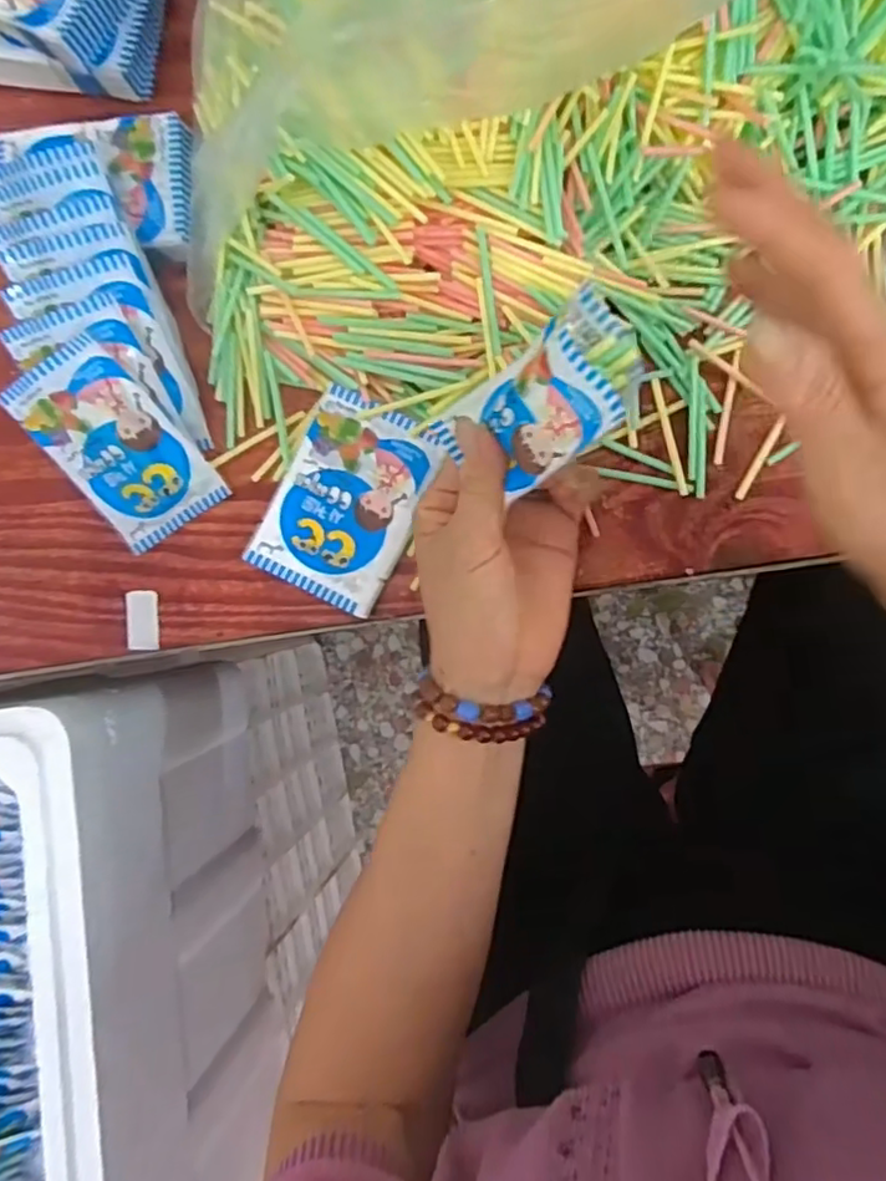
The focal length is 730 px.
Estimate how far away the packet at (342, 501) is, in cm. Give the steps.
Opposite edges: (394, 412), (307, 593)
True span ≈ 10.5 cm
Span in pixels = √((394 - 307)² + (593 - 412)²) = 201 px
Distance = focal length · true span / span in pixels = 730 · 10.5 / 201 = 38.1 cm
